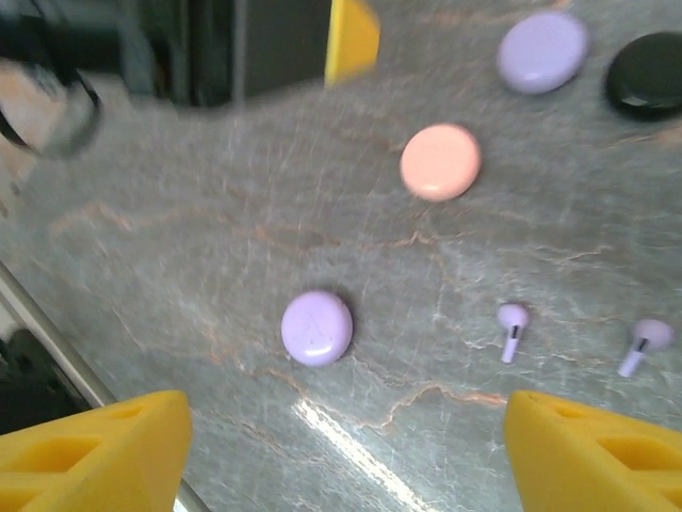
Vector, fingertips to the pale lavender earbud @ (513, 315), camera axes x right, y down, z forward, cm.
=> [9.3, 0.0, 13.8]
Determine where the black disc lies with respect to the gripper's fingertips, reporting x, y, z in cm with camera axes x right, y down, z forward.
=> [15.9, -12.5, 12.8]
